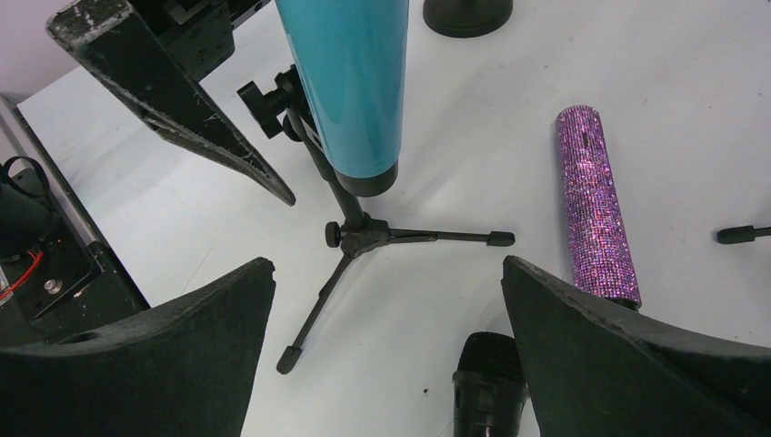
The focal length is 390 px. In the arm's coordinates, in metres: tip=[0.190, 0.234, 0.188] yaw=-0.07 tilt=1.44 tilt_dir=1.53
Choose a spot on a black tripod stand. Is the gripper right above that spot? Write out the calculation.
Black tripod stand: pixel (365, 234)
Going straight down, the gripper lands at: (427, 362)
Offset right in the image ≈ -0.044 m
Offset up in the image ≈ 0.093 m
Image right, in the arm's axes = (cos(yaw), sin(yaw)) = (cos(-0.07), sin(-0.07)) = (0.998, -0.070)
Image up, in the arm's axes = (-sin(yaw), cos(yaw)) = (0.070, 0.998)
Move = offset right × image right + offset up × image up = -0.044 × (0.998, -0.070) + 0.093 × (0.070, 0.998) = (-0.037, 0.096) m
New position = tip + move = (0.190, 0.234) + (-0.037, 0.096) = (0.153, 0.330) m
Length of the move = √((-0.037)² + 0.096²) = 0.103 m
Lined up (within 0.02 m)? 0.103 ≥ 0.02, so no
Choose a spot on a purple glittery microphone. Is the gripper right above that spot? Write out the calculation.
Purple glittery microphone: pixel (603, 269)
Going straight down, the gripper lands at: (427, 362)
Offset right in the image ≈ 0.127 m
Offset up in the image ≈ 0.050 m
Image right, in the arm's axes = (cos(yaw), sin(yaw)) = (cos(-0.07), sin(-0.07)) = (0.998, -0.070)
Image up, in the arm's axes = (-sin(yaw), cos(yaw)) = (0.070, 0.998)
Move = offset right × image right + offset up × image up = 0.127 × (0.998, -0.070) + 0.050 × (0.070, 0.998) = (0.130, 0.041) m
New position = tip + move = (0.190, 0.234) + (0.130, 0.041) = (0.320, 0.275) m
Length of the move = √(0.130² + 0.041²) = 0.136 m
Lined up (within 0.02 m)? 0.136 ≥ 0.02, so no
